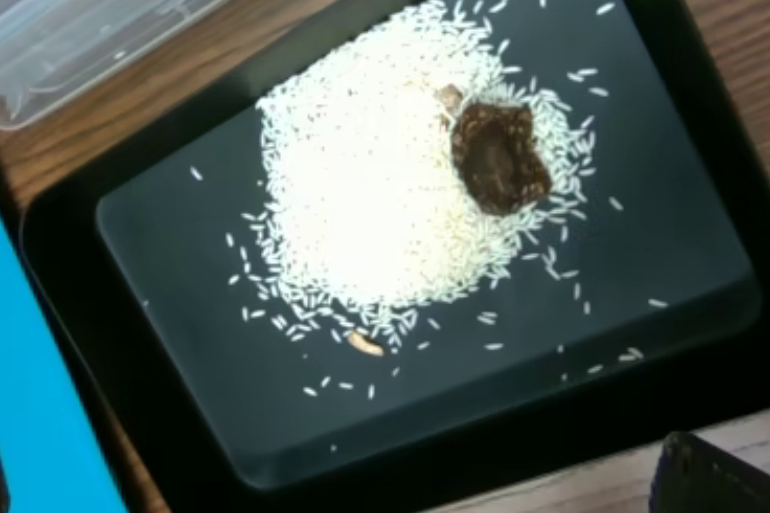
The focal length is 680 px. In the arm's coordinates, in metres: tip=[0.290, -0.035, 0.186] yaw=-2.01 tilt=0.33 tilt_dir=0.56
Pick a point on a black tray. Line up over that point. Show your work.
Black tray: at (285, 470)
Going straight down, the gripper lands at: (458, 194)
Error right in the image ≈ -0.076 m
Error up in the image ≈ -0.143 m
Image right, in the arm's axes = (cos(yaw), sin(yaw)) = (cos(-2.01), sin(-2.01)) = (-0.425, -0.905)
Image up, in the arm's axes = (-sin(yaw), cos(yaw)) = (0.905, -0.425)
Move = error right × image right + error up × image up = -0.076 × (-0.425, -0.905) + (-0.143) × (0.905, -0.425) = (-0.097, 0.130) m
Goal = tip + move = (0.290, -0.035) + (-0.097, 0.130) = (0.193, 0.095) m
Distance to move = √((-0.097)² + 0.130²) = 0.162 m
Lined up before moving (within 0.02 m)? 0.162 ≥ 0.02, so no
